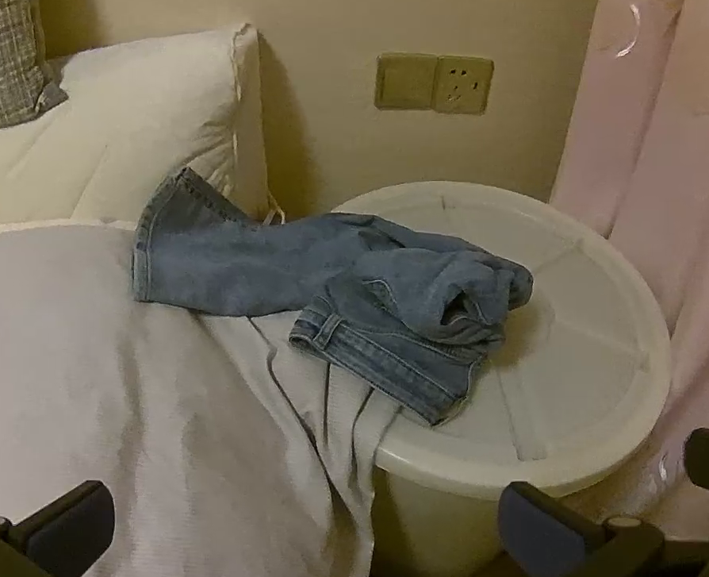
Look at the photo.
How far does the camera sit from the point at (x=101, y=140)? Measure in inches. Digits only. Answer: 22.7
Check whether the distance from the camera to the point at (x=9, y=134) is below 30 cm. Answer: Nope.
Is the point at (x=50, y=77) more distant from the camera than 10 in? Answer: Yep.
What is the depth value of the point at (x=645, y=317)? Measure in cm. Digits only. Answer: 66.8
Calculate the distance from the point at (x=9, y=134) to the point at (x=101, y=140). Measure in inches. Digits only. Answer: 4.4
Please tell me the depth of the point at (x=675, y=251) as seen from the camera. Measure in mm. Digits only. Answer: 637
